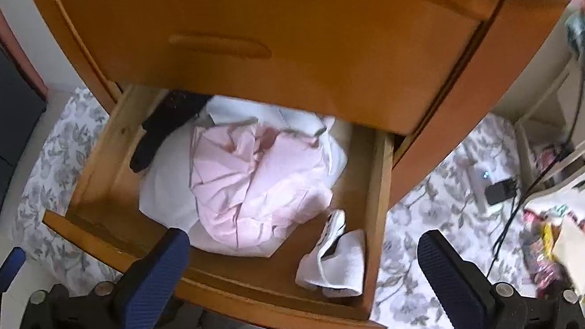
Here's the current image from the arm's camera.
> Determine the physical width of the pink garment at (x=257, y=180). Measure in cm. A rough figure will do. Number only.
15
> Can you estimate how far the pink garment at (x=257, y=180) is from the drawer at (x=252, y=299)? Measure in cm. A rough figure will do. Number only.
12
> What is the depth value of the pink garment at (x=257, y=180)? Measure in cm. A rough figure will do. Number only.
27
